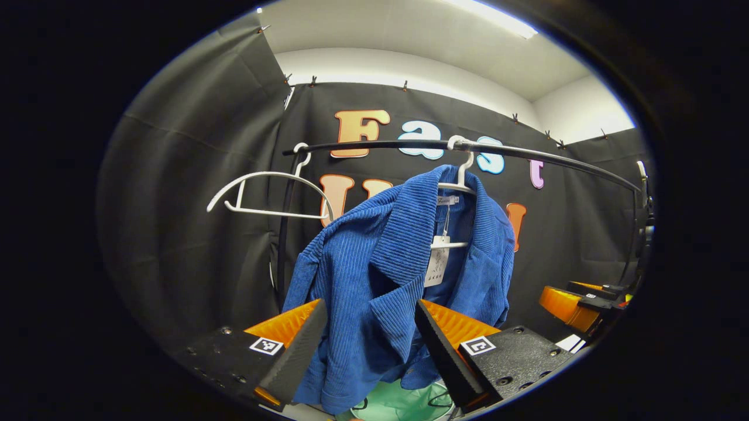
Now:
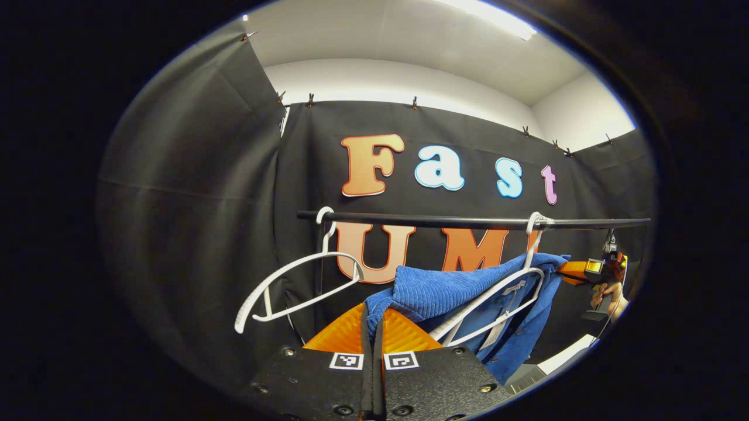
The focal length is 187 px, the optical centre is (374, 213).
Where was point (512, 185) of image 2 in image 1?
[493, 162]
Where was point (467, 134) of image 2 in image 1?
[451, 113]
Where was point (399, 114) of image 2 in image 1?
[390, 94]
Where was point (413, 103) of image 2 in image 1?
[404, 86]
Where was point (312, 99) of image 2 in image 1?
[315, 81]
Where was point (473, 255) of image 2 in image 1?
hidden
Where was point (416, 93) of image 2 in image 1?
[409, 79]
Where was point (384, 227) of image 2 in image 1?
[364, 184]
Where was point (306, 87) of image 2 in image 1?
[312, 71]
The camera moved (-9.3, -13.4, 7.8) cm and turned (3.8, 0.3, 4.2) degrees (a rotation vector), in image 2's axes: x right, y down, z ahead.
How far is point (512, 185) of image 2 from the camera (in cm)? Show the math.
Match in image 1: (493, 162)
Lens distortion: too large to triangulate
Estimated depth ≈ 71.2 cm
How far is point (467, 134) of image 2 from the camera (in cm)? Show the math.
Match in image 1: (451, 113)
Lens distortion: too large to triangulate
Estimated depth ≈ 76.7 cm
